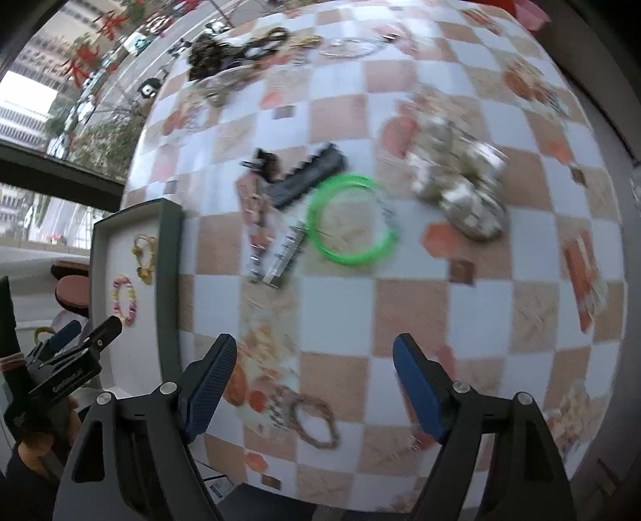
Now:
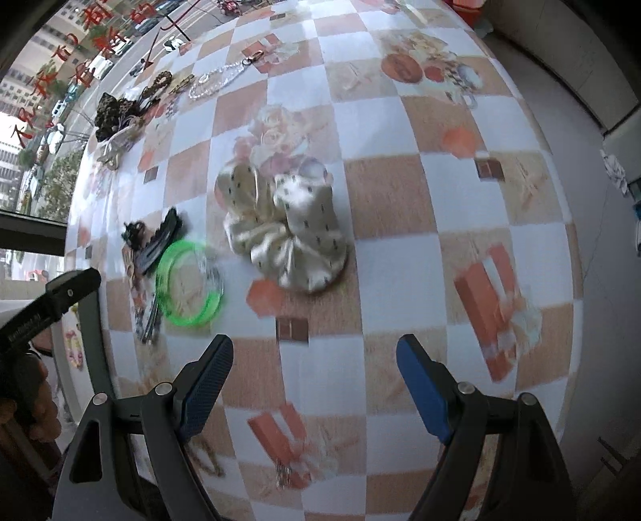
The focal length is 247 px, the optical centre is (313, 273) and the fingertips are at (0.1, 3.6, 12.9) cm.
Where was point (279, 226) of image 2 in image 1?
[464, 179]
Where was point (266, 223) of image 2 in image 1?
[453, 173]
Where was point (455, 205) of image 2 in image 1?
[561, 196]
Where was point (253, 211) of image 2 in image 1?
[445, 160]
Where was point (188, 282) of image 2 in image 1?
[348, 219]
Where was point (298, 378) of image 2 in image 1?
[461, 319]
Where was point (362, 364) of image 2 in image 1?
[510, 306]
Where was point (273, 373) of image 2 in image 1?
[438, 315]
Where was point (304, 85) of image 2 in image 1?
[450, 76]
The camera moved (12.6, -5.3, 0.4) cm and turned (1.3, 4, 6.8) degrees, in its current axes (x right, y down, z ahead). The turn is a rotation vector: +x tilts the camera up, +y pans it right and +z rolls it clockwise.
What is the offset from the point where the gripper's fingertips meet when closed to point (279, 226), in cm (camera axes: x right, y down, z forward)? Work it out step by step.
Match in image 1: (464, 179)
Lens distortion: too large to triangulate
Estimated depth ~ 16.9 cm
Right of the camera = (x - centre x) * depth / focal length = (279 - 313) * 16.9 / 247 = -2.3 cm
Down from the camera = (y - centre y) * depth / focal length = (226 - 273) * 16.9 / 247 = -3.2 cm
Offset = (right, down, depth) - fingertips = (-2.3, -3.2, 16.9) - (0.1, 3.6, 12.9) = (-2.4, -6.8, 4.0) cm
If I closed now, would that point be between the fingertips? no
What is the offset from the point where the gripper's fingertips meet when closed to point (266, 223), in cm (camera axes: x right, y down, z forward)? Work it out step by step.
Match in image 1: (453, 173)
Lens distortion: too large to triangulate
Estimated depth ~ 17.0 cm
Right of the camera ~ -3.4 cm
Down from the camera ~ -3.6 cm
Offset = (right, down, depth) - fingertips = (-3.4, -3.6, 17.0) - (0.1, 3.6, 12.9) = (-3.5, -7.2, 4.1) cm
If I closed now, would that point be between the fingertips? no
